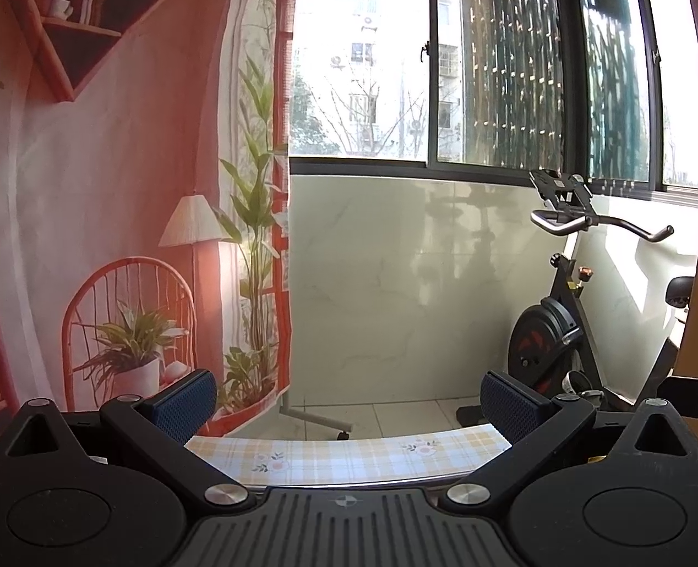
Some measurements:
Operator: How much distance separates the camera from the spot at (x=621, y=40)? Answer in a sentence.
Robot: The z-distance from the camera to the spot at (x=621, y=40) is 1.29 m.
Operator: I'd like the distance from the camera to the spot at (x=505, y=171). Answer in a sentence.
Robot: The picture puts the spot at (x=505, y=171) at a depth of 1.68 m.
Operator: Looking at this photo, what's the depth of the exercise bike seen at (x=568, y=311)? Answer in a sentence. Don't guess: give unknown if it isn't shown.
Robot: The exercise bike seen at (x=568, y=311) appears at a camera distance of 1.31 m.
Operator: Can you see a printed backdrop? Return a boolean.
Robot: True
